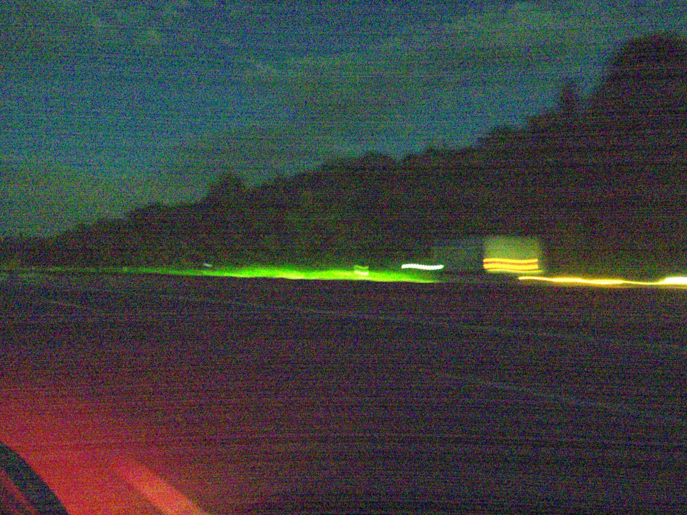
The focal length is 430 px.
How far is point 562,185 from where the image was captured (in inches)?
1282

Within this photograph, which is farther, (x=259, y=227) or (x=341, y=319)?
(x=259, y=227)

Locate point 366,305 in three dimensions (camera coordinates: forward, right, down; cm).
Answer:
(1250, 66, 135)

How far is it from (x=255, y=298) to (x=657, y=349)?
12762mm

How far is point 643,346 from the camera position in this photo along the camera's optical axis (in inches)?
268

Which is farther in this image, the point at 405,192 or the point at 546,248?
the point at 405,192

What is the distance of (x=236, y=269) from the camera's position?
5558 centimetres

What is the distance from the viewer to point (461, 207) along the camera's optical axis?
3704cm

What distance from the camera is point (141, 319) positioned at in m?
11.6

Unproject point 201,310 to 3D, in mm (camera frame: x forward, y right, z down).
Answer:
(13894, -4534, 1631)

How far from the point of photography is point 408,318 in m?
10.8

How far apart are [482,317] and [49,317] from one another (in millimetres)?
12004

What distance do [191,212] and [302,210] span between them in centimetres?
2508

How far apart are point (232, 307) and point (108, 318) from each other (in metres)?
3.59

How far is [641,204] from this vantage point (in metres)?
31.1

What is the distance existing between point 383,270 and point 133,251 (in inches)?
2183

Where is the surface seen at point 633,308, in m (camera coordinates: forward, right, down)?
(8.03, 5.58, 0.95)

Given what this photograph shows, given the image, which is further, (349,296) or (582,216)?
(582,216)

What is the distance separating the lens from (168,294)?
20.8 metres

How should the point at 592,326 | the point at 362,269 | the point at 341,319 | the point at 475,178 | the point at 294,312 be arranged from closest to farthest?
1. the point at 592,326
2. the point at 341,319
3. the point at 294,312
4. the point at 475,178
5. the point at 362,269

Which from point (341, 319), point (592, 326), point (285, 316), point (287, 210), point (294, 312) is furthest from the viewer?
point (287, 210)

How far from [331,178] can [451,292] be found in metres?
34.4

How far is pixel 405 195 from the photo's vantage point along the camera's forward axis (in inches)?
1484
